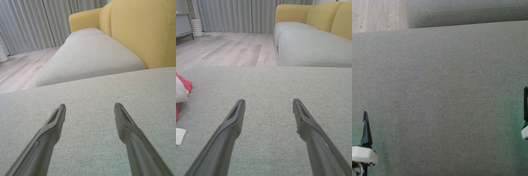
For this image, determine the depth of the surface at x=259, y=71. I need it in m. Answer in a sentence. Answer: Seen from the camera, the surface at x=259, y=71 lies at a depth of 0.356 m.
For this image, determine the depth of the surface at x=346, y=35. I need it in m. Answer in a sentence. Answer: Seen from the camera, the surface at x=346, y=35 lies at a depth of 1.113 m.
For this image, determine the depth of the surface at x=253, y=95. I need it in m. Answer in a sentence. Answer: Seen from the camera, the surface at x=253, y=95 lies at a depth of 0.244 m.
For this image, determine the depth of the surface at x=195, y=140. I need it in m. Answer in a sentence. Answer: Seen from the camera, the surface at x=195, y=140 lies at a depth of 0.164 m.
